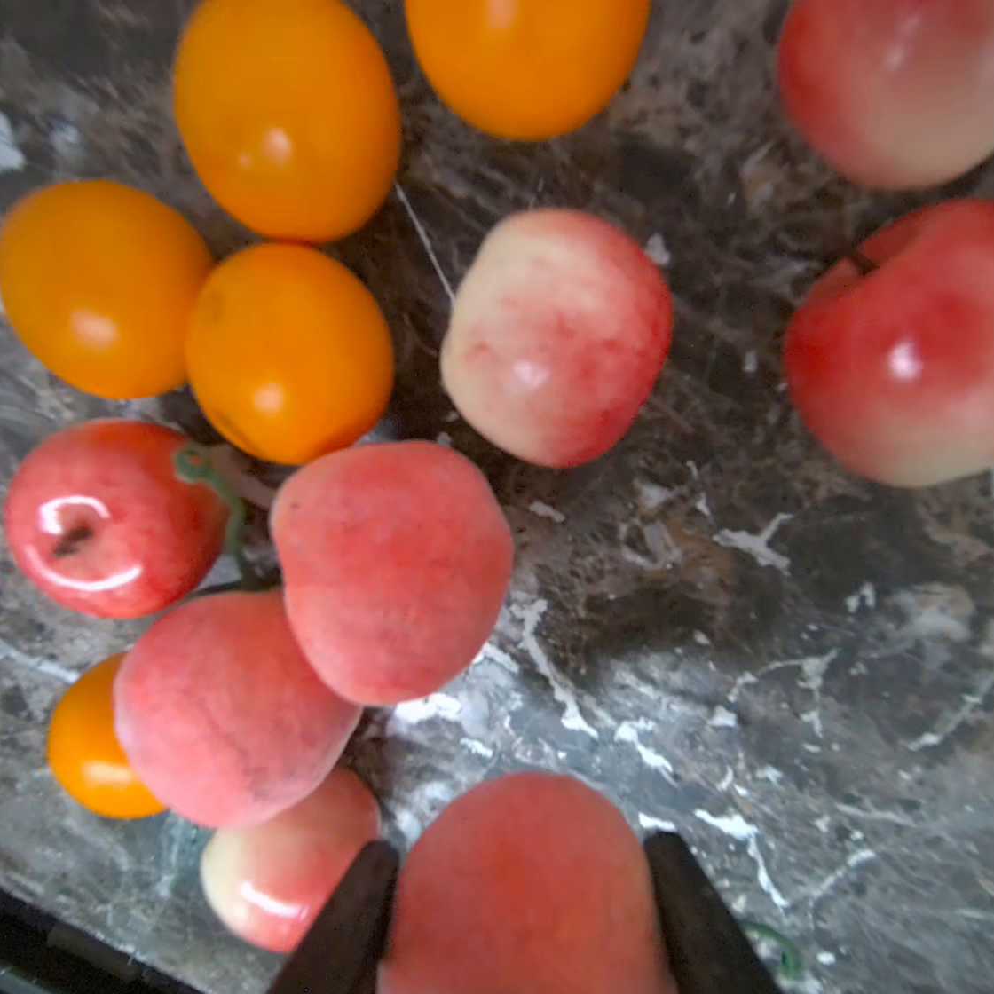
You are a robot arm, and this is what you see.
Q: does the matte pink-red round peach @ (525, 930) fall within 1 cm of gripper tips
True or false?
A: False
